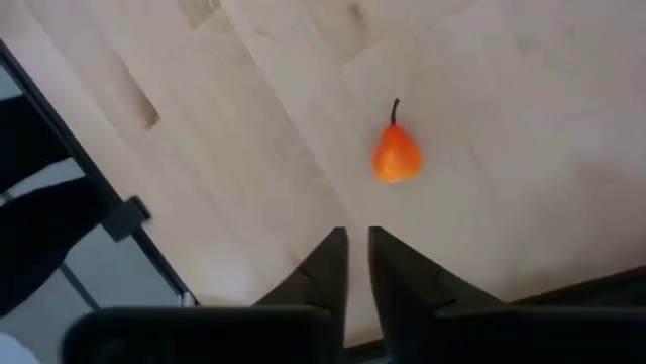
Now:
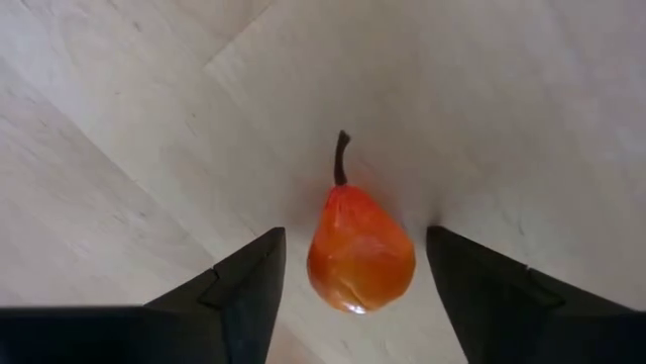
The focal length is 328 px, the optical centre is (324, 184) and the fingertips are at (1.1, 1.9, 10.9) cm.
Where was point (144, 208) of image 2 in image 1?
[292, 136]
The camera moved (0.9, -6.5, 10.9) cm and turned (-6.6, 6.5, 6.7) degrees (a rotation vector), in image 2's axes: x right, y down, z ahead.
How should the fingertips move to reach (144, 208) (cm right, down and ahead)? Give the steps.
Same point in image 1: (292, 136)
Lens distortion: small
Corrected for the turn = (292, 136) rotated by (6.6, -6.5, -6.7) degrees = (245, 102)
Shift in y = 102 − 208 = -106 px
Pixels from centre = 102 − 184 = -82 px
Depth = (focal length × move down − pixels from centre × move ahead) / shift = (328 × (-6.5) − (-82) × 10.9) / (-106) = (-2132 − (-893.8)) / (-106) = -1238.2 / (-106) = 11.7 cm
Right of the camera = (x − centre x) × depth / focal length = (144 − 324) × 11.7 / 328 = -6.4 cm
Down from the camera = (y − centre y) × depth / focal length = (208 − 184) × 11.7 / 328 = 0.9 cm
From the fingertips = (right, down, depth) − fingertips = (-6.4, 0.9, 11.7) − (1.1, 1.9, 10.9) = (-7.5, -1.0, 0.8) cm
Between the fingers? no
